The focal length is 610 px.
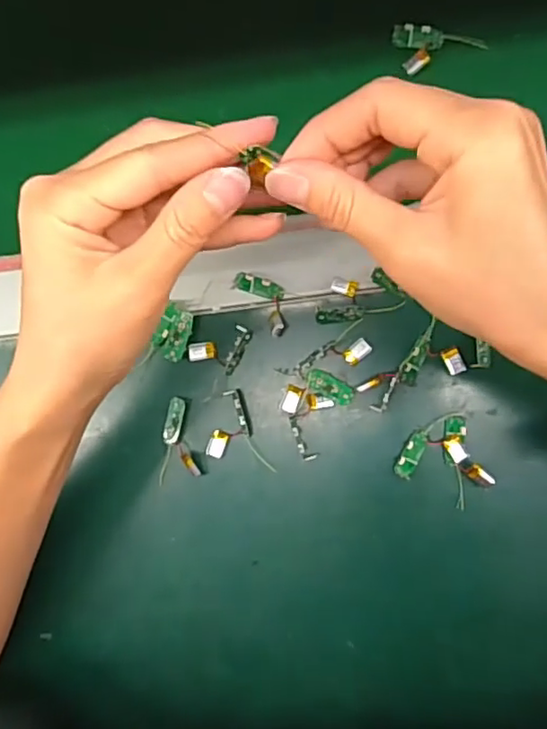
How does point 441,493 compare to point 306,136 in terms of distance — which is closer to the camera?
point 306,136

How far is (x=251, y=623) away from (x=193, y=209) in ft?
0.818

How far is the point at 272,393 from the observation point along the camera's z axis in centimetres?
36.0

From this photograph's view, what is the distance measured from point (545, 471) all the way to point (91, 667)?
0.295 metres

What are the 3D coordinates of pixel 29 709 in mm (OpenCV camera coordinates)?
(-152, 215, 383)

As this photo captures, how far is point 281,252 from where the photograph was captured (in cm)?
36.0

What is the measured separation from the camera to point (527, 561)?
0.336 m

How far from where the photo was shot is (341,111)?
8.48 inches

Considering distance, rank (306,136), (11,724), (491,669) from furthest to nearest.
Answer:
(11,724) > (491,669) > (306,136)

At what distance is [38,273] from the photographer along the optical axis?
230 mm

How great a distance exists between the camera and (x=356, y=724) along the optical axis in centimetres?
34.7

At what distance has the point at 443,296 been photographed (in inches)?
8.33

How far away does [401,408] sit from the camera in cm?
34.9

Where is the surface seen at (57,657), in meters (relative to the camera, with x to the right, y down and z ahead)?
(-0.133, 0.181, 0.379)

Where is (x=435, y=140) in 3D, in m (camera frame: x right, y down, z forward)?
(0.052, -0.072, 0.198)

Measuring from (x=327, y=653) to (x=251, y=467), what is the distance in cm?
11.9

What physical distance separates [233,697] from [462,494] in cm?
18.3

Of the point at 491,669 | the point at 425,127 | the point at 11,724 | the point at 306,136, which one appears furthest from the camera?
the point at 11,724

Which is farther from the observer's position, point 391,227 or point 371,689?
point 371,689

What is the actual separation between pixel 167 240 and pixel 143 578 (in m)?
0.227

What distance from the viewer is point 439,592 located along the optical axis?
1.125ft

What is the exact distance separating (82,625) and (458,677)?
0.735ft
